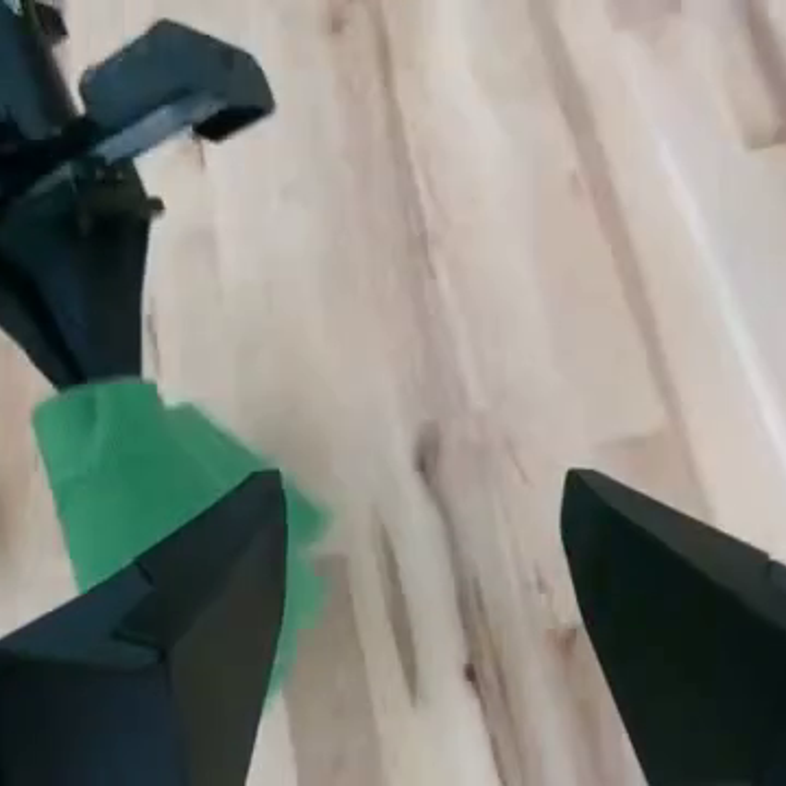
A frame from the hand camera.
- find the forward offset of the green cloth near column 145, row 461 from the fingertips along the gripper's pointing direction
A rough figure will do. Reply in plain English.
- Roughly 12cm ahead of the tips.
- Checking alignment with the green cloth: does the arm go left or right? Reply in plain English.
- Left, that's it.
